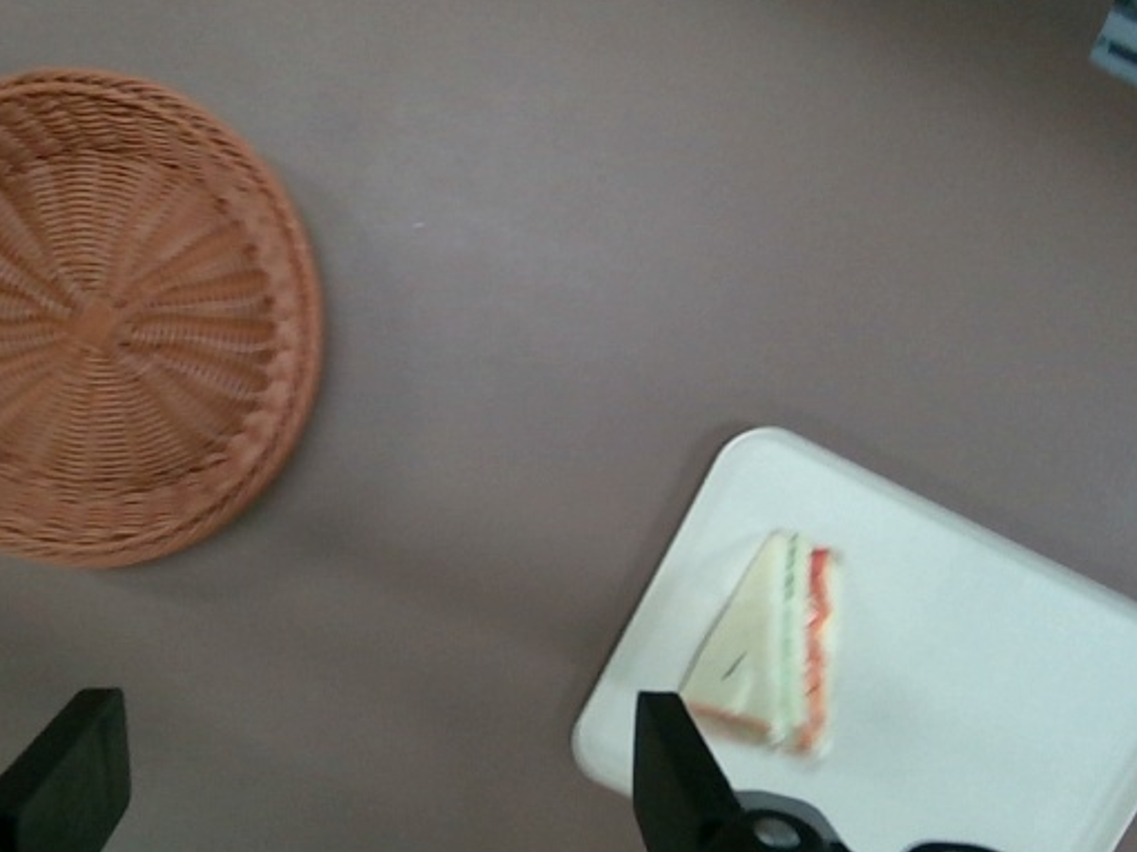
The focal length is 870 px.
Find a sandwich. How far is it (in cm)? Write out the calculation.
Location: (774, 639)
Edge pixels: (744, 737), (809, 542)
Size in the image = sqrt((809 - 744)**2 + (737 - 542)**2) = 206 px
Physical size ~ 14.2 cm
Depth = focal length * physical size / size in the image = 870 * 14.2 / 206 = 60.0 cm
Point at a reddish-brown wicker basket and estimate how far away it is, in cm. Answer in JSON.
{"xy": [79, 317], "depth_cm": 55.6}
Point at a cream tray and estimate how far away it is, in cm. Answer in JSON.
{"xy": [982, 705], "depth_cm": 59.2}
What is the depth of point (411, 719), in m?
0.590
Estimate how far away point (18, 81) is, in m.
0.499
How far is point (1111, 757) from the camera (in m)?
0.596
